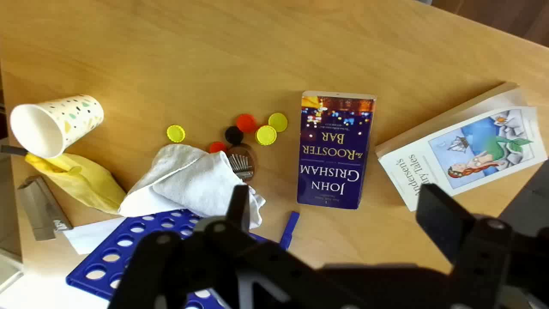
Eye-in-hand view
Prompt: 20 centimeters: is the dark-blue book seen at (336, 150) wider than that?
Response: No.

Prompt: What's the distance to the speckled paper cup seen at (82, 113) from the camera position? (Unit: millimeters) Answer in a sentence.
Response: From where the picture was taken, the speckled paper cup seen at (82, 113) is about 524 millimeters away.

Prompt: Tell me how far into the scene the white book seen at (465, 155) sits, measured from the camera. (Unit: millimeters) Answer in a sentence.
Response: The distance from the camera to the white book seen at (465, 155) is 454 millimeters.

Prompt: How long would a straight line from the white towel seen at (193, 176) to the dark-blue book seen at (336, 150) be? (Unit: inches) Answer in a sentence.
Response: The Euclidean distance from the white towel seen at (193, 176) to the dark-blue book seen at (336, 150) measures 9.2 inches.

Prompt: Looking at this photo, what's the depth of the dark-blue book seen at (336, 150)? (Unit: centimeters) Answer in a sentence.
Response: In this image, the depth of the dark-blue book seen at (336, 150) is roughly 49.1 centimeters.

